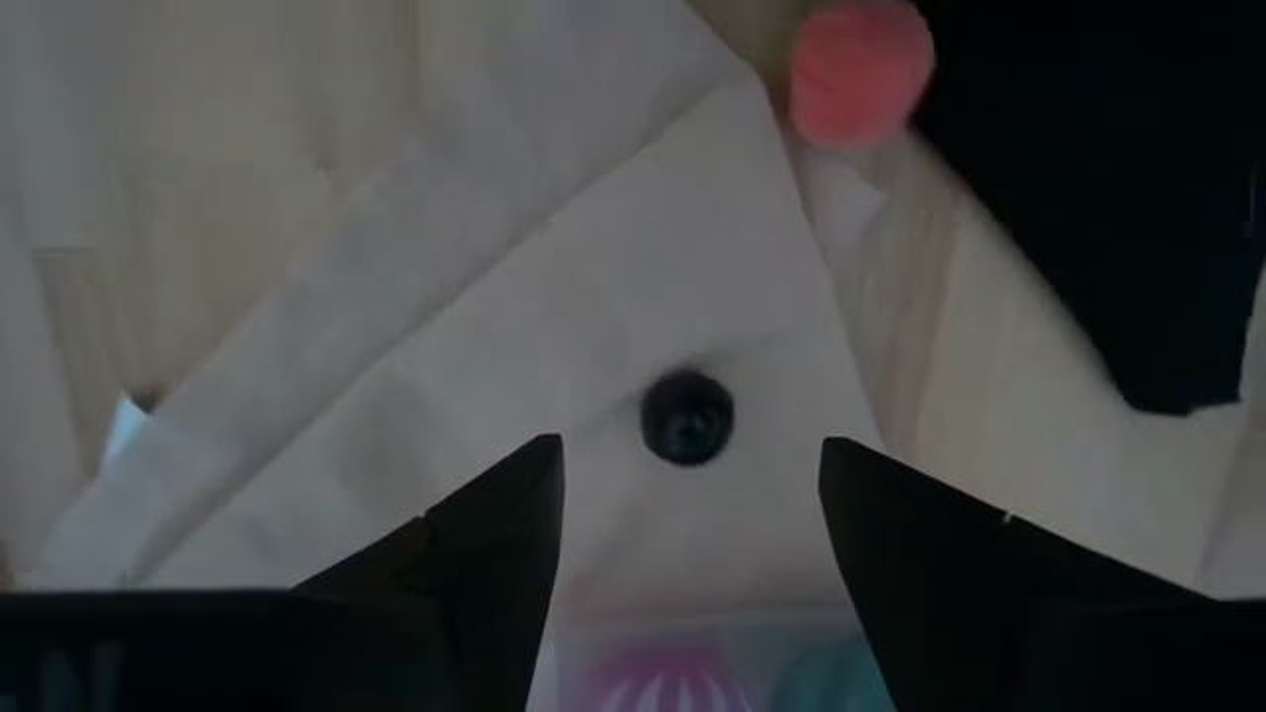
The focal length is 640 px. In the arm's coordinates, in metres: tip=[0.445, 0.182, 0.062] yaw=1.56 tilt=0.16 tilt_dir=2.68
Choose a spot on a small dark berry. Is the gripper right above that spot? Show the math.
Small dark berry: at (689, 418)
Going straight down, the gripper lands at: (663, 394)
Gap right in the picture ≈ 0.006 m
Gap up in the picture ≈ -0.006 m
Picture right, in the arm's axes = (cos(yaw), sin(yaw)) = (cos(1.56), sin(1.56)) = (0.011, 1.000)
Picture up, in the arm's axes = (-sin(yaw), cos(yaw)) = (-1.000, 0.011)
Move = gap right * picture right + gap up * picture up = 0.006 * (0.011, 1.000) + (-0.006) * (-1.000, 0.011) = (0.006, 0.006) m
New position = tip + move = (0.445, 0.182) + (0.006, 0.006) = (0.451, 0.188) m
Length of the move = sqrt(0.006^2 + 0.006^2) = 0.008 m
Lined up (within 0.02 m)? 0.008 < 0.02, so yes
